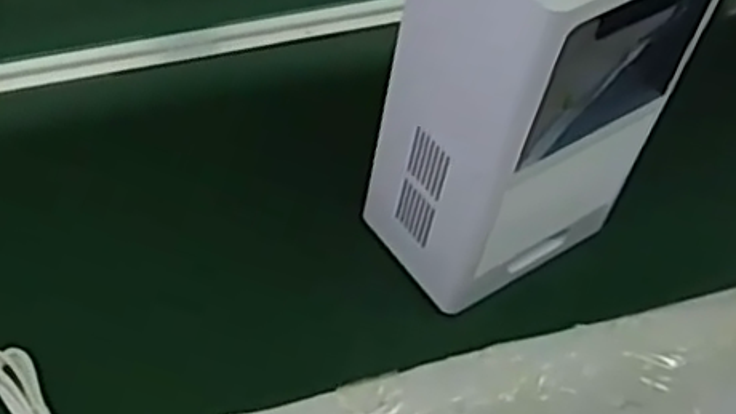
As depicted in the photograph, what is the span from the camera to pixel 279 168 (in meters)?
0.953

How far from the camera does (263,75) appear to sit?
3.095 feet

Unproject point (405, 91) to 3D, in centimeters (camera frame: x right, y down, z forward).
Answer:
(2.8, -9.0, 74.3)

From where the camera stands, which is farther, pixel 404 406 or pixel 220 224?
pixel 220 224

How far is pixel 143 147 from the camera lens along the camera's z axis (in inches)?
38.43

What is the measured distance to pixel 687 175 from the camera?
1.175 meters

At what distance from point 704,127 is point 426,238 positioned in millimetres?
511

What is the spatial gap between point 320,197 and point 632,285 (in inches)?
18.47

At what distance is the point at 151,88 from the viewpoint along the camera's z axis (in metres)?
0.965

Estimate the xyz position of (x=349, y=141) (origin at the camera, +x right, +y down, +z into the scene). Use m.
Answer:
(-0.019, -0.064, 0.928)

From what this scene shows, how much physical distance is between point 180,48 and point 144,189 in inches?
6.04

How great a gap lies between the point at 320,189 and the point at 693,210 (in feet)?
1.568

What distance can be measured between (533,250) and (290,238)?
9.59 inches

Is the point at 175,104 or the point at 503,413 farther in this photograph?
the point at 175,104

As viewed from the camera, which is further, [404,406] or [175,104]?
[175,104]

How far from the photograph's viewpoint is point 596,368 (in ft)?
2.685

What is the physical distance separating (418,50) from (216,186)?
34.7 centimetres

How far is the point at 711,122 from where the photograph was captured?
116.5 centimetres

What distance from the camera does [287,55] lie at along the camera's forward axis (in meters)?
0.942

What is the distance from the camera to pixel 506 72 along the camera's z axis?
0.635m

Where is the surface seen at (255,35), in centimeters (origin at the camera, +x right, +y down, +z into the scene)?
(-12.0, -18.2, 99.7)
